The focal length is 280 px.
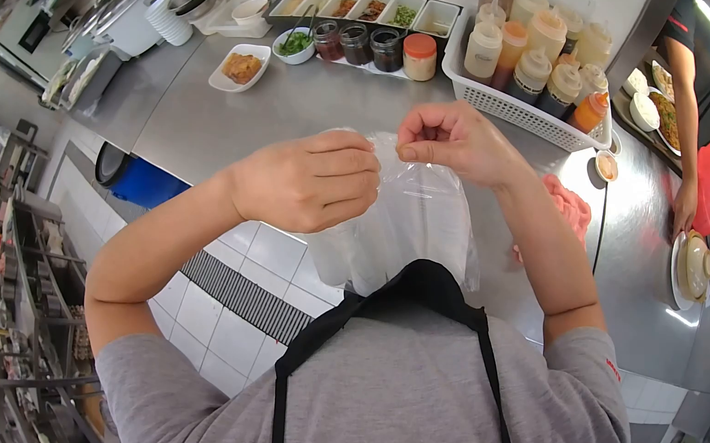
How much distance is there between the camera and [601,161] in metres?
0.395

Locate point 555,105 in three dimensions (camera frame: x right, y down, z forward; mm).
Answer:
(352, -200, 371)

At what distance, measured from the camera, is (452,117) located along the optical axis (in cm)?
20.8

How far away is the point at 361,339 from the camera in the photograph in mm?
225

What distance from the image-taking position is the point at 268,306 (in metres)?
1.311

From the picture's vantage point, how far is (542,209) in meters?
0.221

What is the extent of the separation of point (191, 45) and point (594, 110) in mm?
1139

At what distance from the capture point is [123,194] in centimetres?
103.4

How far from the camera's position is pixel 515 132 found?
468mm

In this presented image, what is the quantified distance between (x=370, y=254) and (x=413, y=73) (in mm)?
375

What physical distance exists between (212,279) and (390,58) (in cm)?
139.3

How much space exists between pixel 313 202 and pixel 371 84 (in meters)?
0.533

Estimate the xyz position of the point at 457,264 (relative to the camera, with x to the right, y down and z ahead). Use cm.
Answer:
(13.7, 5.7, 35.7)

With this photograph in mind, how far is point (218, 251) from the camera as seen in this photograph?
143.1 centimetres

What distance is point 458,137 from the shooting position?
21.4 cm

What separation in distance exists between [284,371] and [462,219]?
236mm

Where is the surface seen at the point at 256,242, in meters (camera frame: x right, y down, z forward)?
(-0.524, 0.113, 1.446)
